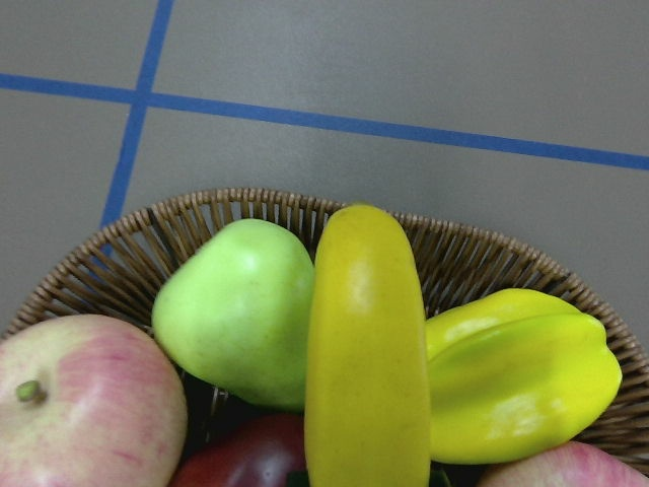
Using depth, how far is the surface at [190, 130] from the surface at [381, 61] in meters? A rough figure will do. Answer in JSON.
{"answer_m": 0.13}

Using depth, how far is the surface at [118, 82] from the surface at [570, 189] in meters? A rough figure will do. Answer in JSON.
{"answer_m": 0.29}

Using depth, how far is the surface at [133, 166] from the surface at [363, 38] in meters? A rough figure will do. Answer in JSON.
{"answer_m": 0.17}

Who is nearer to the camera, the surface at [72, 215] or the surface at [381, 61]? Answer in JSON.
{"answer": "surface at [72, 215]"}

